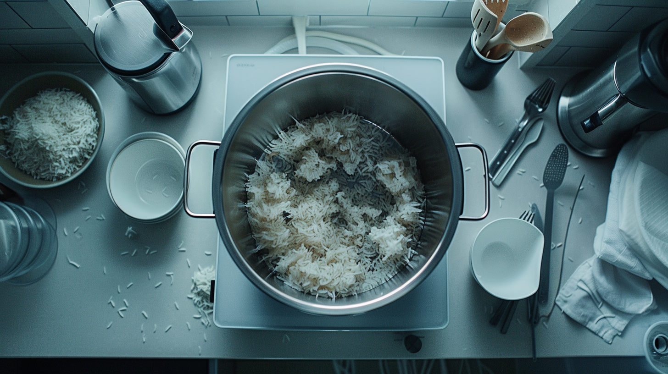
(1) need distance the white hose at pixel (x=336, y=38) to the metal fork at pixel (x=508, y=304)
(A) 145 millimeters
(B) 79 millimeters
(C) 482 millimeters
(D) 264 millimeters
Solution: (C)
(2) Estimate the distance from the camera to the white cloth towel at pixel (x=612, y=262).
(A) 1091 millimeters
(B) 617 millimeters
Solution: (B)
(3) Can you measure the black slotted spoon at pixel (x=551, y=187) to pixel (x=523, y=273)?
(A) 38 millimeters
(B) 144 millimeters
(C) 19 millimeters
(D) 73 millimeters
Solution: (B)
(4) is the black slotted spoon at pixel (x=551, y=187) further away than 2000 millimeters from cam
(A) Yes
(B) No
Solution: (B)
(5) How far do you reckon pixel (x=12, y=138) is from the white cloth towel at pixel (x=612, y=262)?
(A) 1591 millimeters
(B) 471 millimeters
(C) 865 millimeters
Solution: (C)
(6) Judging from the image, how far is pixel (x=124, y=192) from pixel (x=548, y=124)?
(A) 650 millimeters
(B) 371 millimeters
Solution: (A)
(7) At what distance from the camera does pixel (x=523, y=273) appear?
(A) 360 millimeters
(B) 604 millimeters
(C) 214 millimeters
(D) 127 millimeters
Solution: (B)
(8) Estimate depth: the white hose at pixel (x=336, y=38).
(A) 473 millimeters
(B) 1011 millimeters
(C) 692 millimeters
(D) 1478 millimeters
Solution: (C)
